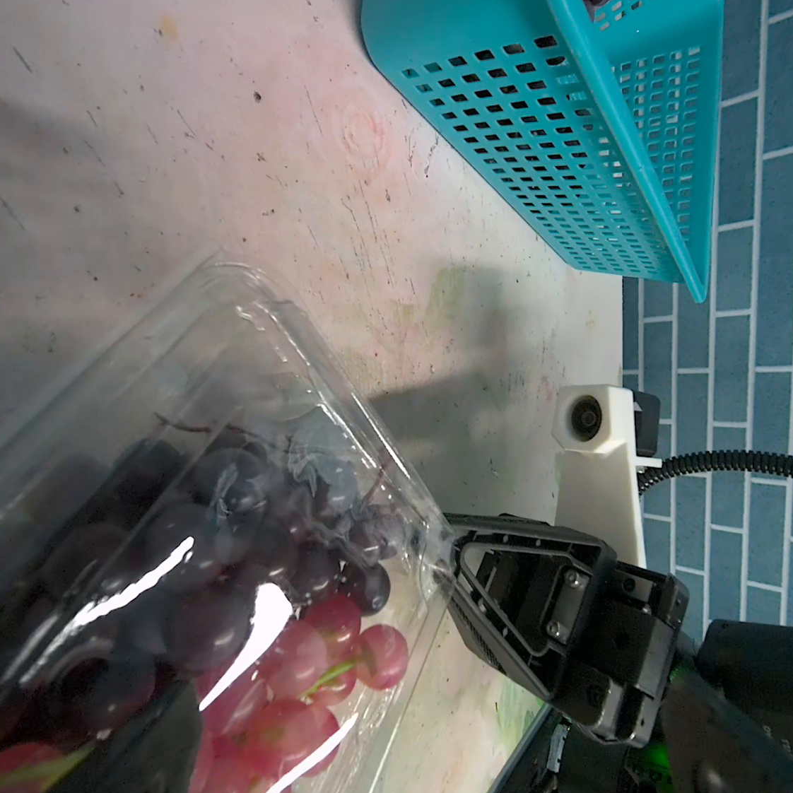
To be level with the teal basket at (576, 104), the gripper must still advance 17.7 centimeters.
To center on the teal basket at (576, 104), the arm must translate right.
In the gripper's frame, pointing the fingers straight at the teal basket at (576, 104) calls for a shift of 6.2 centimeters to the right and 10.7 centimeters up.
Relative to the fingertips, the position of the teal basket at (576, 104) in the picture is higher.
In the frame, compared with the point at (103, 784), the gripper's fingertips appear higher.
